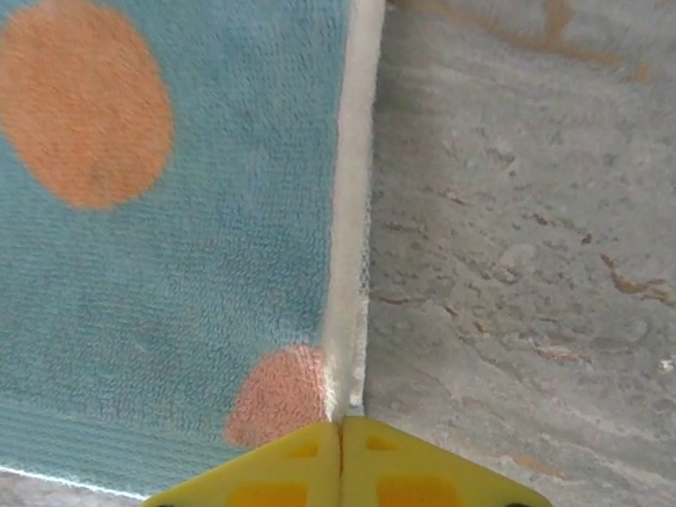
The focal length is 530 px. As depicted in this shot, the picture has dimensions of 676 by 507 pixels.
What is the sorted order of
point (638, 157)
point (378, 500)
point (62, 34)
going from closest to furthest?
point (378, 500) < point (638, 157) < point (62, 34)

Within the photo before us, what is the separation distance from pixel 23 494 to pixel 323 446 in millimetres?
144

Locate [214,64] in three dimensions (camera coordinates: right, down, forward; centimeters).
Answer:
(-2.6, -4.0, 11.0)

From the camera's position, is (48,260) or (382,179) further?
(48,260)

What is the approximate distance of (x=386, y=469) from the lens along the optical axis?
7.3 cm

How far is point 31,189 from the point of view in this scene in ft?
0.419

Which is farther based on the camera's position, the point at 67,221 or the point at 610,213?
the point at 67,221

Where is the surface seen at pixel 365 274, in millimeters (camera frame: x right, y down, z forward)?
(6, 5, 116)

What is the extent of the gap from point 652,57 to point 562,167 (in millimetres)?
23

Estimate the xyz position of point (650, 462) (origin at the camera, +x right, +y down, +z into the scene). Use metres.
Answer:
(0.066, 0.044, 0.111)

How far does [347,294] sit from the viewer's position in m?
0.116

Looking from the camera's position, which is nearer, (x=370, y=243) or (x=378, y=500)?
(x=378, y=500)

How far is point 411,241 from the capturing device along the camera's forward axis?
0.111 metres

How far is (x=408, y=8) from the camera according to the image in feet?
0.321

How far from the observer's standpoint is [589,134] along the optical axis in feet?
0.315

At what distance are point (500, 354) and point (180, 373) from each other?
7.5cm

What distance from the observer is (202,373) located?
0.127 meters

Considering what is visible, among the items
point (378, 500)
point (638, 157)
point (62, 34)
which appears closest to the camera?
point (378, 500)

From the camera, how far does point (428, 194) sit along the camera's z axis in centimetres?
10.7

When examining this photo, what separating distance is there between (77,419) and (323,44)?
0.368ft

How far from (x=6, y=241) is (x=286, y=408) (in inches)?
3.25

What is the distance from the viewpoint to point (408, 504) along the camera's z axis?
0.073 metres
